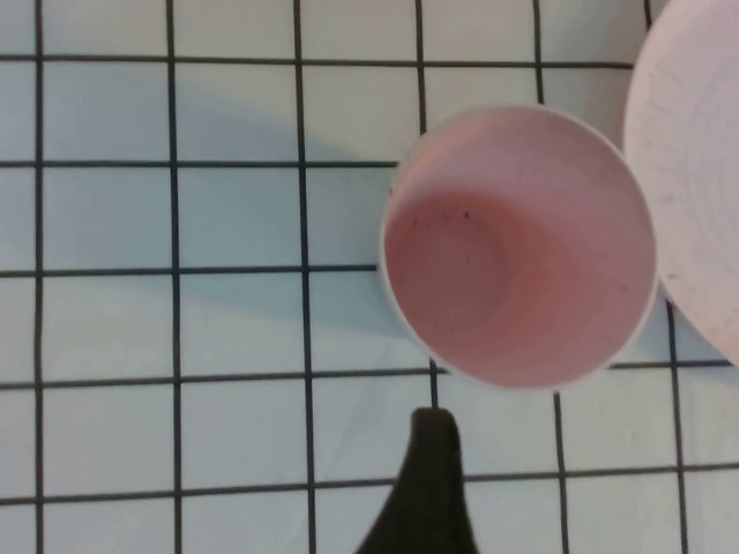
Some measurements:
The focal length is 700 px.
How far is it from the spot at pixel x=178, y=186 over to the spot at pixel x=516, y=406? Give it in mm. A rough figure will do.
About 158 millimeters.
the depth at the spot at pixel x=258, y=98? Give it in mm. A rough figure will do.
Approximately 281 millimeters.
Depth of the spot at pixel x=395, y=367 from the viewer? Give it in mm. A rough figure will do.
About 274 millimeters.
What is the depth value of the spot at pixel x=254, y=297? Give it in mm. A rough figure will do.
Around 272 millimeters.
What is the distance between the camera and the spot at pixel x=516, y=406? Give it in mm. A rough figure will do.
The camera is 277 millimeters from the spot at pixel x=516, y=406.
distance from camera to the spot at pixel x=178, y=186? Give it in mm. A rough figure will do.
Roughly 274 millimeters.
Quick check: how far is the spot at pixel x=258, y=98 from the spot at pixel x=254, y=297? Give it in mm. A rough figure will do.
Somewhere around 80 millimeters.
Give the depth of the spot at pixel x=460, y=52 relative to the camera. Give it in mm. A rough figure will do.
Looks like 292 millimeters.
